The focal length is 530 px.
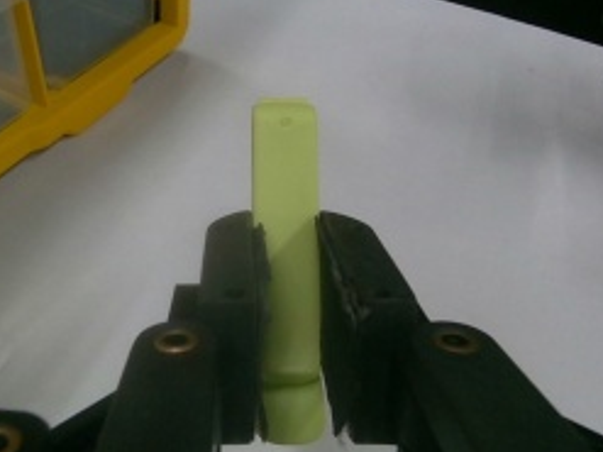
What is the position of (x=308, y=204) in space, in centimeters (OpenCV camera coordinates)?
(0.1, -0.4, 9.1)

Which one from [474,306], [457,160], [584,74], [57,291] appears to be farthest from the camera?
[584,74]

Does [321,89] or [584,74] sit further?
[584,74]

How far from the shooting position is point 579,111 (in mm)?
428

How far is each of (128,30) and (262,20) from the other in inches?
5.44

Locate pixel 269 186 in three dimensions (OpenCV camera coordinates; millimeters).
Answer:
(-6, -7, 90)

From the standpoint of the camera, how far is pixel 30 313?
0.219 metres

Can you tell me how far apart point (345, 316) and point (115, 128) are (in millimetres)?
275

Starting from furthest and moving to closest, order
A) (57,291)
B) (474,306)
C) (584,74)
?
(584,74), (474,306), (57,291)

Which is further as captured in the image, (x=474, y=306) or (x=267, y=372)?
(x=474, y=306)

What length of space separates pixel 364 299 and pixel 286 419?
0.026 m

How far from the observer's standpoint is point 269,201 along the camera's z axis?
89 millimetres

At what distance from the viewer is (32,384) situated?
200 mm

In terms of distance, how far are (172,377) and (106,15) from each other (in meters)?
0.300

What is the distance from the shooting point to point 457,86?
0.420 meters

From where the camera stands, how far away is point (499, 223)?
1.066 feet

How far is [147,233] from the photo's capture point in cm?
26.3

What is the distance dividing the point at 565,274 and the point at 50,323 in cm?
26.7

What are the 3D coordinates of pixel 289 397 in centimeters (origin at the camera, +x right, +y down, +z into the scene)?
(-0.2, 2.7, 8.5)

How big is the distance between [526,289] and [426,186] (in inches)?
3.20

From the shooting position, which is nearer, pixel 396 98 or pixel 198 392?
pixel 198 392

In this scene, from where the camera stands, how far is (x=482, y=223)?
0.322 meters

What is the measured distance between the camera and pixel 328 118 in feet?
1.186
